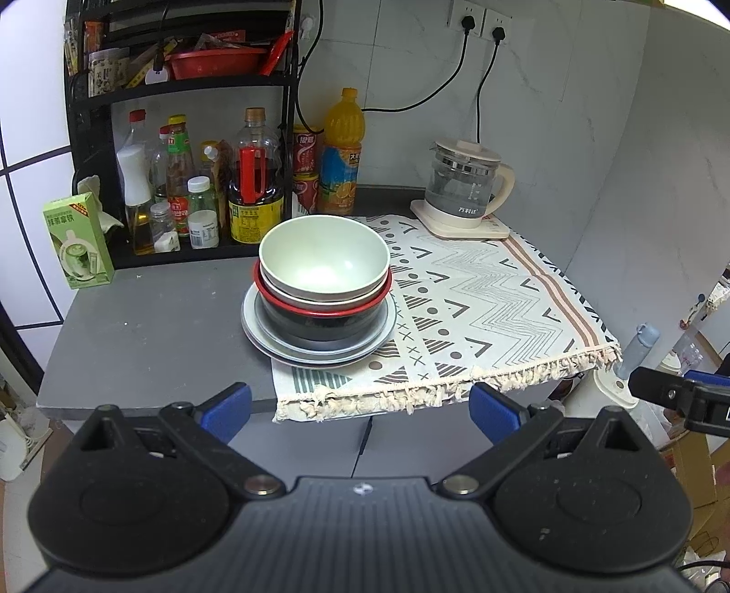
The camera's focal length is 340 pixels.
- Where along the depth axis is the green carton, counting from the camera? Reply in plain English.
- The camera is separated from the green carton by 0.397 m.
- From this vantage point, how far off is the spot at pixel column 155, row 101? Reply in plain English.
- As far as I can tell, the spot at pixel column 155, row 101 is 0.485 m from the camera.
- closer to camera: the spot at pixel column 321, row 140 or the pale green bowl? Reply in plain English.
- When the spot at pixel column 321, row 140 and the pale green bowl are compared by distance to the camera, the closer is the pale green bowl.
